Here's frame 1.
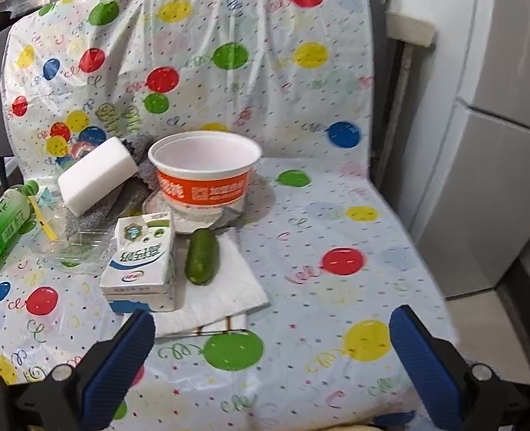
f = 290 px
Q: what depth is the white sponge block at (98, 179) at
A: 30.7 cm
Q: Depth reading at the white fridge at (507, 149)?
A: 42.8 cm
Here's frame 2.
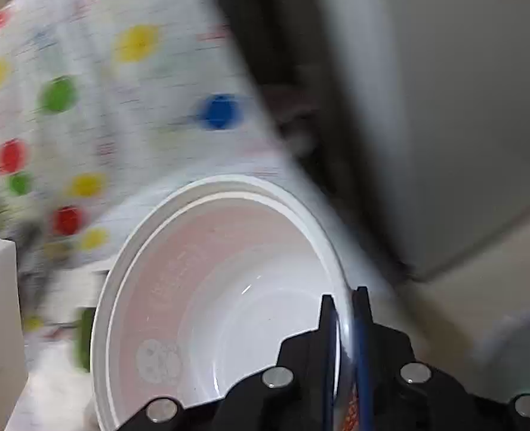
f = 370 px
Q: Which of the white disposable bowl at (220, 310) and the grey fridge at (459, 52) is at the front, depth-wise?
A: the white disposable bowl
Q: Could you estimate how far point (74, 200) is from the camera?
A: 45.9 cm
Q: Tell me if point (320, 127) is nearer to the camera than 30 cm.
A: no
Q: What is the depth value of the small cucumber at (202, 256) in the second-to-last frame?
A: 28.9 cm
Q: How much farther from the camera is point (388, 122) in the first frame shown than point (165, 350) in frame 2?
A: 38.5 cm
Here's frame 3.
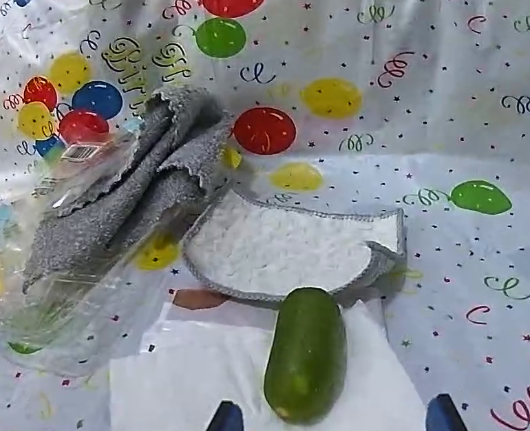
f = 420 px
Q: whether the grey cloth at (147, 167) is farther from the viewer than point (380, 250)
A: yes
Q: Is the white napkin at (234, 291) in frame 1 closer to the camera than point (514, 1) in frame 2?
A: yes
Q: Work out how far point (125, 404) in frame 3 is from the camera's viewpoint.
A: 17.7 cm
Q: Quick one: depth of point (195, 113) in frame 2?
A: 43.1 cm
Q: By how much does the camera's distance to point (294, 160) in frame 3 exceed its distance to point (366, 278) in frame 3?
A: 15.1 cm
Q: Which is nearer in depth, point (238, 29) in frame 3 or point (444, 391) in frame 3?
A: point (444, 391) in frame 3
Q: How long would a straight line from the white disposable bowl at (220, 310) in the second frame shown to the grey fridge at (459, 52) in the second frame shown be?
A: 47.5 cm
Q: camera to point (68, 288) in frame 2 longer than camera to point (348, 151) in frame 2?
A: no
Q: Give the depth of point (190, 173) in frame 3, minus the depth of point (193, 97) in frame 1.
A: -13.0 cm
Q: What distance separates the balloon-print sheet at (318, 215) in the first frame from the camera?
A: 38.4 cm
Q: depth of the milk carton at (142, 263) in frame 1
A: 25.5 cm
